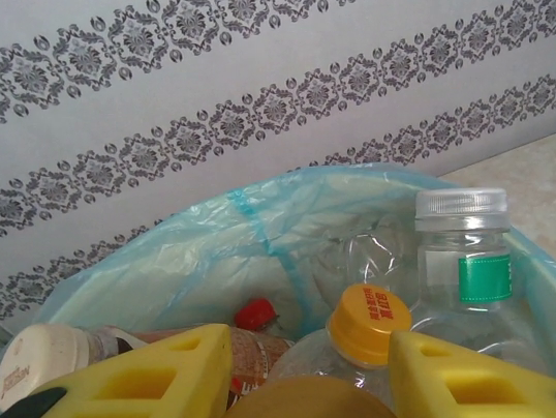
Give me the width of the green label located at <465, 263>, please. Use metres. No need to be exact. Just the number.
0.02
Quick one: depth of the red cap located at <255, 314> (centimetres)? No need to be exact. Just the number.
30
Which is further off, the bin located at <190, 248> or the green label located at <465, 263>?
bin
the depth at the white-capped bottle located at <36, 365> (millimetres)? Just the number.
145
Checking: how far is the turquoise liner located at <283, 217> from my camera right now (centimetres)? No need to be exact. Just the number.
27
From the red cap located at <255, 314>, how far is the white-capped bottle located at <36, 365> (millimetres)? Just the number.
165
